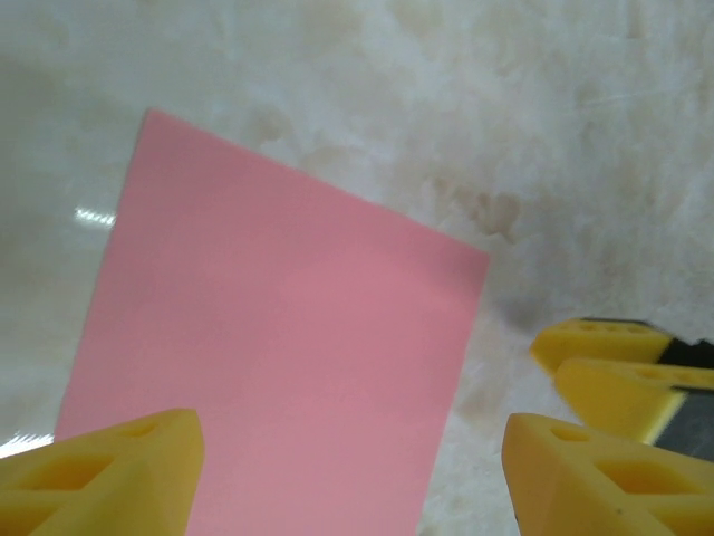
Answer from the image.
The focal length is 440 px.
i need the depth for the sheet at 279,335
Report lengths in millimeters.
It's roughly 179 mm from the lens.
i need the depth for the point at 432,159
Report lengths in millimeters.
It's roughly 214 mm from the lens.
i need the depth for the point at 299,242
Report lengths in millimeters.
It's roughly 178 mm from the lens.
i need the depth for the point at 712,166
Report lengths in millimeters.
It's roughly 452 mm from the lens.
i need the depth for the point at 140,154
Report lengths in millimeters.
It's roughly 139 mm from the lens.
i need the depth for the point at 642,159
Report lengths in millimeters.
It's roughly 352 mm from the lens.
